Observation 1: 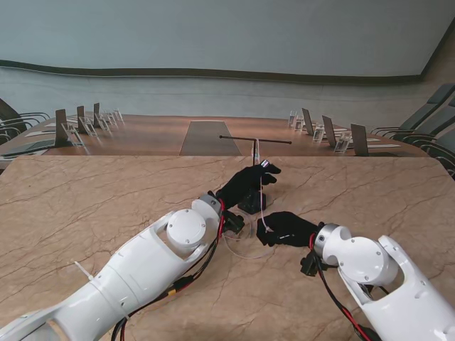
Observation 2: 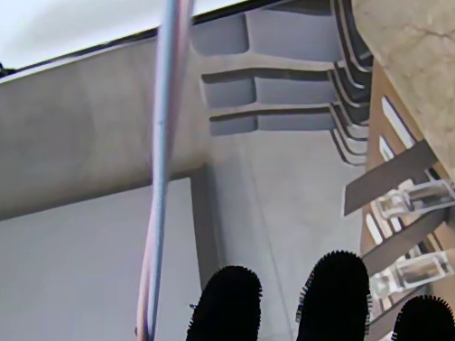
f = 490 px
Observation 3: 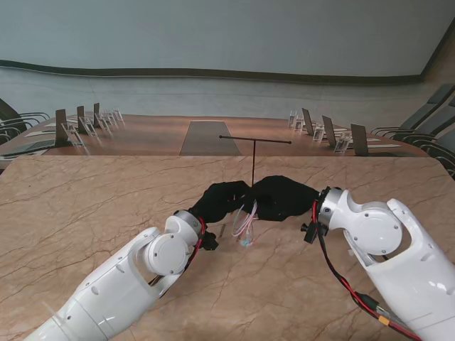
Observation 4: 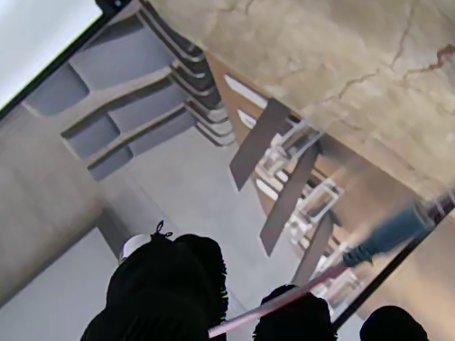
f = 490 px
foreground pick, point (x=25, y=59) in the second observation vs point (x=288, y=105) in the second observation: point (x=288, y=105) in the second observation
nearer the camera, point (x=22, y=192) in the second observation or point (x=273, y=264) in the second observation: point (x=273, y=264) in the second observation
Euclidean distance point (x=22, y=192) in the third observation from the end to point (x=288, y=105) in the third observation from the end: 0.425 m
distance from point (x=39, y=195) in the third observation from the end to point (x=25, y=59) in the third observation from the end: 1.040 m
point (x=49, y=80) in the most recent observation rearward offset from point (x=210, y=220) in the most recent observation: 0.255 m
